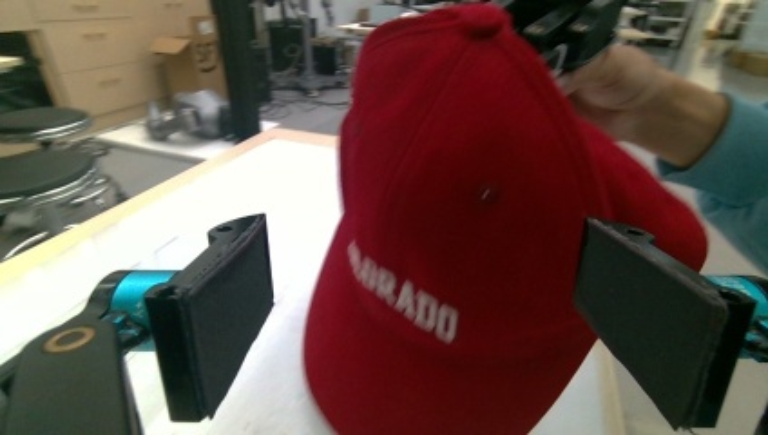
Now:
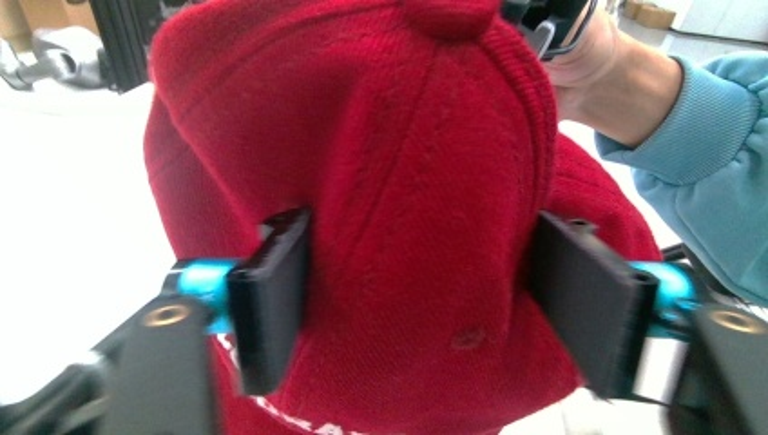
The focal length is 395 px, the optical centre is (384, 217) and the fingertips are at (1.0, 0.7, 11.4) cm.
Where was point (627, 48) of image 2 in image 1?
[669, 81]
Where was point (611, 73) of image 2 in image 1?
[654, 100]
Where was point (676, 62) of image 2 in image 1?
[723, 98]
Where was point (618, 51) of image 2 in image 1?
[659, 82]
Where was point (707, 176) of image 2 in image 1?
[763, 197]
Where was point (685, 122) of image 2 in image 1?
[734, 147]
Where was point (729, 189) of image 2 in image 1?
out of view
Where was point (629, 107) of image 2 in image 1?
[678, 132]
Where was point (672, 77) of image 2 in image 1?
[719, 109]
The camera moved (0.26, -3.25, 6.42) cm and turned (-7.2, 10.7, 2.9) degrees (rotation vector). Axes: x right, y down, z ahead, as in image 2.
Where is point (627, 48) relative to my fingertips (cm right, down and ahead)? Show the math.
Match in image 1: (669, 81)
Lens distortion: small
With the camera's turn undone = (669, 81) rotated by (7.2, -10.7, -2.9) degrees = (572, 29)
Parallax in x = 572 − 627 = -55 px
Pixels from centre = 572 − 384 = 188 px
Depth = (focal length × move right − pixels from centre × move ahead) ÷ parallax = (395 × 0.26 − 188 × 6.42) ÷ (-55) = (102.7 − 1206.96) ÷ (-55) = -1104.26 ÷ (-55) = 20.1 cm
Right of the camera ≈ 12.5 cm
Down from the camera ≈ -8.8 cm
Offset = (right, down, depth) − fingertips = (12.5, -8.8, 20.1) − (1.0, 0.7, 11.4) = (11.5, -9.5, 8.7) cm
Is that point where the fingertips would close? no
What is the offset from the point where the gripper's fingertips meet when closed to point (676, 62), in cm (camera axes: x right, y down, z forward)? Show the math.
Match in image 1: (723, 98)
Lens distortion: small
With the camera's turn undone = (723, 98) rotated by (7.2, -10.7, -2.9) degrees = (616, 46)
Parallax in x = 616 − 676 = -60 px
Pixels from centre = 616 − 384 = 232 px
Depth = (focal length × move right − pixels from centre × move ahead) ÷ parallax = (395 × 0.26 − 232 × 6.42) ÷ (-60) = (102.7 − 1489.44) ÷ (-60) = -1386.74 ÷ (-60) = 23.1 cm
Right of the camera ≈ 17.3 cm
Down from the camera ≈ -9.2 cm
Offset = (right, down, depth) − fingertips = (17.3, -9.2, 23.1) − (1.0, 0.7, 11.4) = (16.3, -9.9, 11.7) cm
Is that point where the fingertips would close? no
